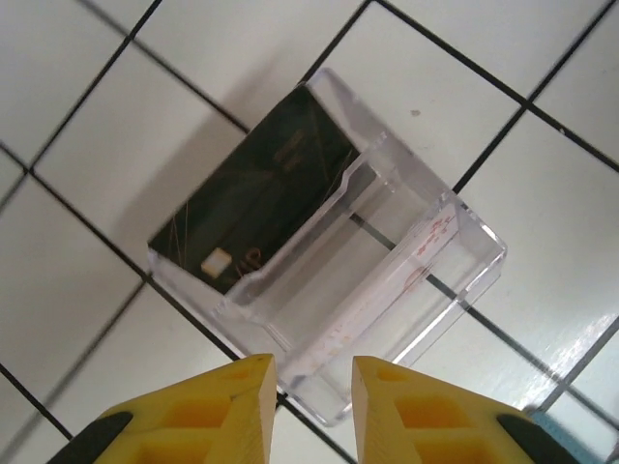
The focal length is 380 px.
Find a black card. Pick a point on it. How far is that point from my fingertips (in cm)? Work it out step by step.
Where the fingertips would meet: at (313, 373), depth ~ 9.4 cm
Black card: at (256, 198), depth ~ 15.2 cm
Forward = object depth - fingertip depth = 15.2 - 9.4 = 5.8 cm
Right of the fingertips ~ -2.2 cm
Down from the fingertips ~ -4.8 cm
Straight-line distance = sqrt(forward**2 + right**2 + down**2) = sqrt(5.8**2 + (-2.2)**2 + (-4.8)**2) = 7.8 cm
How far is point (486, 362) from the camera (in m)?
0.191
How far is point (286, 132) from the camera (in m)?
0.146
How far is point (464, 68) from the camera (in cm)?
19.8
